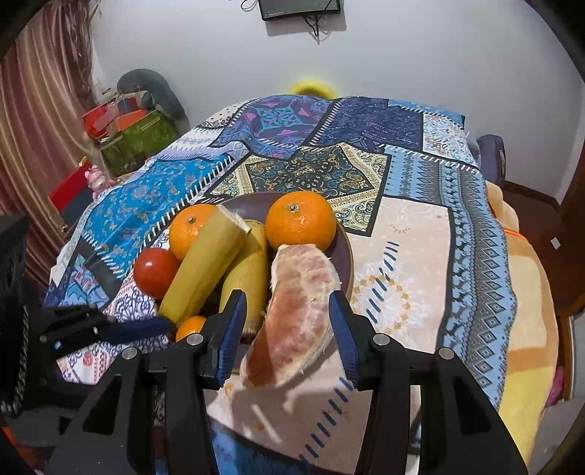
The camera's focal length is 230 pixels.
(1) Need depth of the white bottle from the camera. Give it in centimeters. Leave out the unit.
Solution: not visible
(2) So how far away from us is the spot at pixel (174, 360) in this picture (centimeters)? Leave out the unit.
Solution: 6.4
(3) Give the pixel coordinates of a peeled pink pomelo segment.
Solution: (296, 311)
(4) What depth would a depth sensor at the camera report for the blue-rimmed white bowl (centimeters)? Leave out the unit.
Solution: no blue-rimmed white bowl visible
